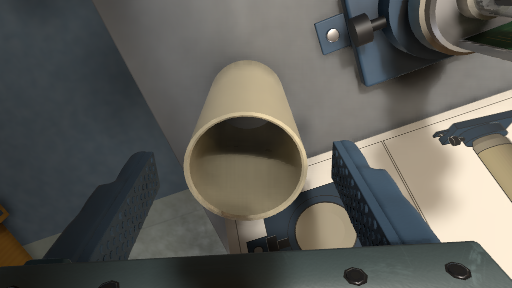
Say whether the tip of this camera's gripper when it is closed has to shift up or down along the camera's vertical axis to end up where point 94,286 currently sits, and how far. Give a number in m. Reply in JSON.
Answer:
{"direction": "down", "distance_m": 0.020}

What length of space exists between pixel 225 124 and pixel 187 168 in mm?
115

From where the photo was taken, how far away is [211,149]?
212 mm

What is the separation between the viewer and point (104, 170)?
1.218 m

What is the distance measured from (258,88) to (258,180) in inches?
2.15

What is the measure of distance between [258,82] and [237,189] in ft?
0.208

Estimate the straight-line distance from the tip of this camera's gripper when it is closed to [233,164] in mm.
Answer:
54

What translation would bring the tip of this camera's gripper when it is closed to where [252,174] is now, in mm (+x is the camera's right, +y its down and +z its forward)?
(4, 9, 44)

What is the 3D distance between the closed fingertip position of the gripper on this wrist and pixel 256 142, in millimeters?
87

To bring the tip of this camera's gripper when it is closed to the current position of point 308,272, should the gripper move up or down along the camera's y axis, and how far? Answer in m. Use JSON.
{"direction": "down", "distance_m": 0.017}

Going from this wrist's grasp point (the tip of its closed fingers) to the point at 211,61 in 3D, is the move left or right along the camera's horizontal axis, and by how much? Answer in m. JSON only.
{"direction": "left", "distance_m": 0.028}

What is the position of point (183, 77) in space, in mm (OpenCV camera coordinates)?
(-56, -52, 260)

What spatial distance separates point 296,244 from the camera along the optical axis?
24.9cm

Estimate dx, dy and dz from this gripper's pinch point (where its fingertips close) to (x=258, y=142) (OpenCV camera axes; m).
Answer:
(0.008, -0.011, 0.085)

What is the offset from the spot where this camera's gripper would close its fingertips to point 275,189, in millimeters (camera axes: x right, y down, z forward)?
(16, 15, 19)

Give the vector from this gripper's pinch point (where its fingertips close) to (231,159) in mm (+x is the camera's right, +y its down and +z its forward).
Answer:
(-11, 0, 59)

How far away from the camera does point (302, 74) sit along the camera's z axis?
0.261 meters

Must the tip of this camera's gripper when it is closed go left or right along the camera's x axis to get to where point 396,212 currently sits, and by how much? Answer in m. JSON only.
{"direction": "right", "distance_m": 0.050}

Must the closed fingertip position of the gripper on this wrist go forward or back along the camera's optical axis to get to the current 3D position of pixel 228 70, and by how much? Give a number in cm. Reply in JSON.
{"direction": "forward", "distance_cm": 7.2}

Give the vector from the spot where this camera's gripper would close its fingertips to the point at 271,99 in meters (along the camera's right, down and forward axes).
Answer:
(0.014, -0.033, 0.010)
